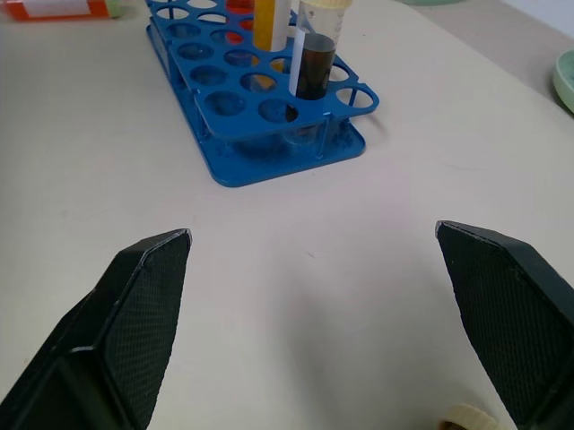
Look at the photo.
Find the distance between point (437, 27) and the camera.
~471 mm
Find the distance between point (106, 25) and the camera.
~369 mm
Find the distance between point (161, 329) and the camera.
~77 mm
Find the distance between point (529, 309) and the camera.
~65 mm
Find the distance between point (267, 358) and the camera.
~176 mm
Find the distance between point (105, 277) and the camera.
~67 mm
